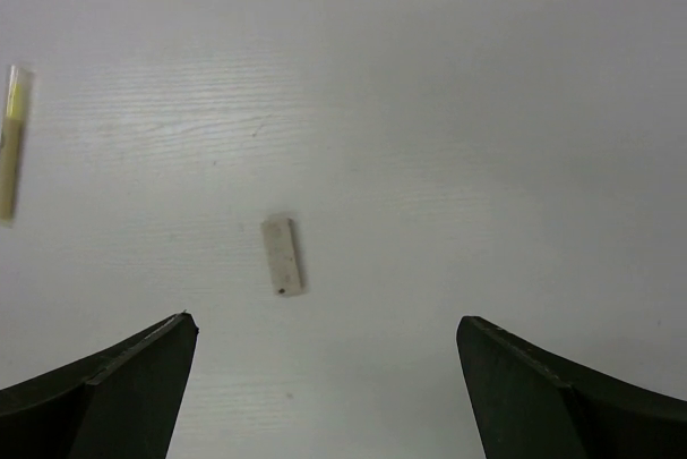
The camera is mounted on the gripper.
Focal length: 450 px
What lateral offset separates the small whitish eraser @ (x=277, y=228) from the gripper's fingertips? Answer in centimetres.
left: 3.3 cm

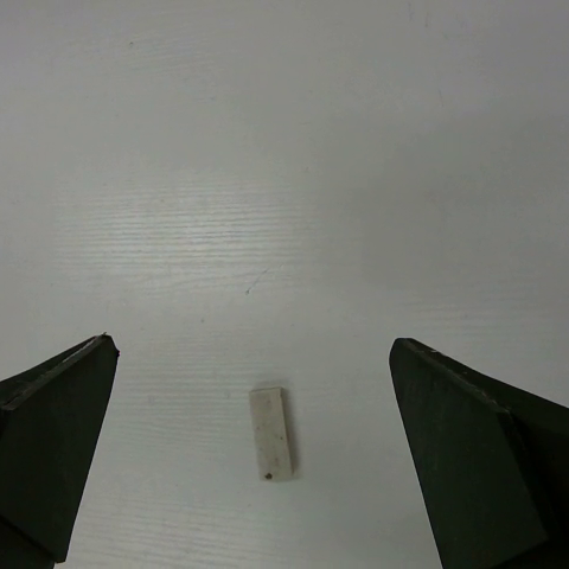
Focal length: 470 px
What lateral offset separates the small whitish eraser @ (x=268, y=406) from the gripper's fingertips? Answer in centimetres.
right: 1.1 cm

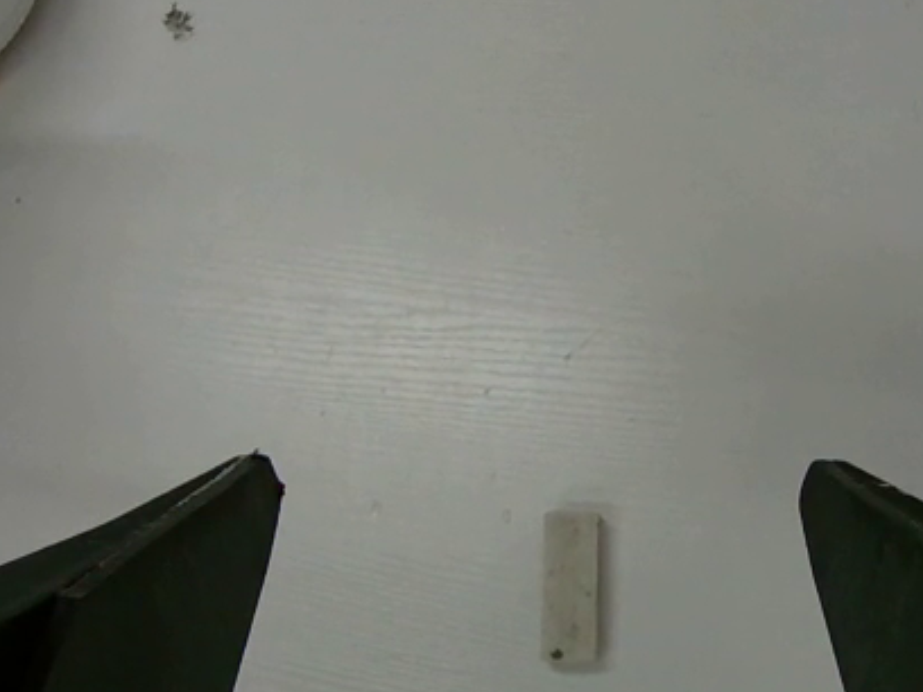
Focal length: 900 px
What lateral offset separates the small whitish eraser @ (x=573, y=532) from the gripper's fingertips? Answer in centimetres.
right: 1.4 cm

